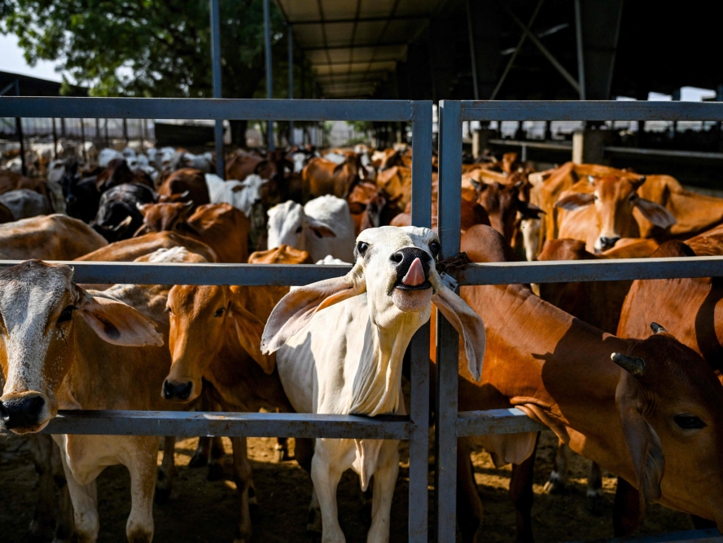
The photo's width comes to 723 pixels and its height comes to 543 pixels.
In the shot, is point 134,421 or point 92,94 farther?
point 92,94

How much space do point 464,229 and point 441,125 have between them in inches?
90.9

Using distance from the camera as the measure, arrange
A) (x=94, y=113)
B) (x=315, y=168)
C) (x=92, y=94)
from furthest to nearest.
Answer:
(x=92, y=94), (x=315, y=168), (x=94, y=113)

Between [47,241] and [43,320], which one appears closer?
[43,320]

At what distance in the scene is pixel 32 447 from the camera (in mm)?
4148

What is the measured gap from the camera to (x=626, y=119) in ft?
9.09

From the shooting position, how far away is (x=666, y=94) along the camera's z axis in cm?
3951

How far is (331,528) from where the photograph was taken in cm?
307

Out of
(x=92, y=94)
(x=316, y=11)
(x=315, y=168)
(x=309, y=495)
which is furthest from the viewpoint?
(x=92, y=94)

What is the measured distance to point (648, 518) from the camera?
167 inches

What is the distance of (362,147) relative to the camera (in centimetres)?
2772

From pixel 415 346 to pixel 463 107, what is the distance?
0.93 m

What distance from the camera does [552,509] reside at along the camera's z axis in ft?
14.6

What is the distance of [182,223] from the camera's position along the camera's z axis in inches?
274

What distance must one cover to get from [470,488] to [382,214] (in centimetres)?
599

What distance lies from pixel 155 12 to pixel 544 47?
17244 mm

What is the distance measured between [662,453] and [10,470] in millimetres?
4446

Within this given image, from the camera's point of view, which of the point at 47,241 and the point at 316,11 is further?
the point at 316,11

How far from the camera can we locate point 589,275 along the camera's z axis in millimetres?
2635

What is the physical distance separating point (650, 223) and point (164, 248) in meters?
5.11

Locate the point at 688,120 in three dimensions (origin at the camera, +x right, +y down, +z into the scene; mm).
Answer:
(1325, -612, 2765)

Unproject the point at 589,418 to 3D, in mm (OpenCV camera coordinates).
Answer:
(918, 591, 2742)

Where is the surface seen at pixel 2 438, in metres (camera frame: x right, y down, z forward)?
(-2.80, 1.30, 5.31)
